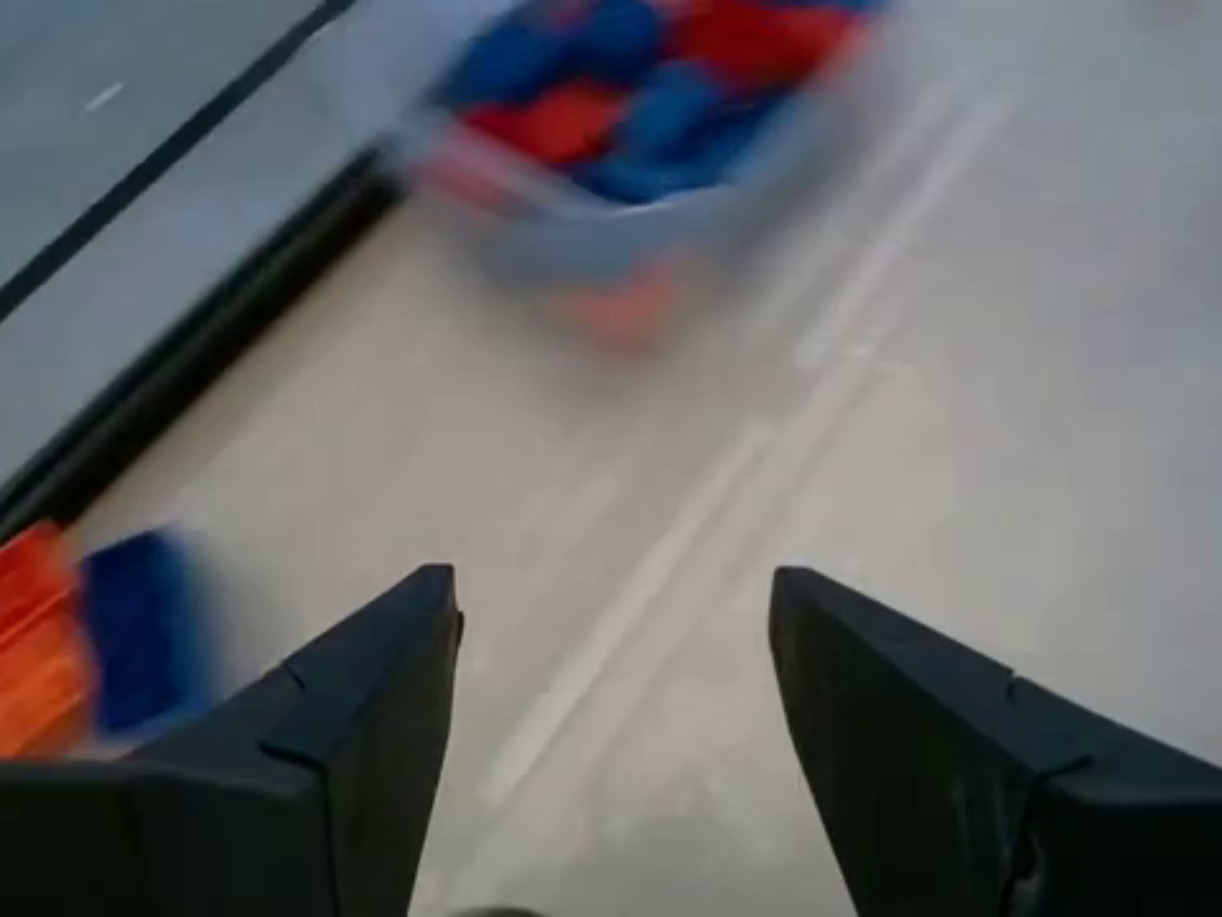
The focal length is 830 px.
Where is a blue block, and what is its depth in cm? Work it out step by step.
Location: (143, 622)
Opposite edges: (90, 639), (198, 624)
Size in pixels = sqrt((198 - 90)^2 + (639 - 624)^2) = 109 px
Physical size ≈ 3.2 cm
Distance from the camera = focal length * physical size / size in pixels = 830 * 3.2 / 109 = 24.4 cm
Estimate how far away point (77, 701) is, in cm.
24.9
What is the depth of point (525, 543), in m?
0.276
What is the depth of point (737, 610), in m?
0.256
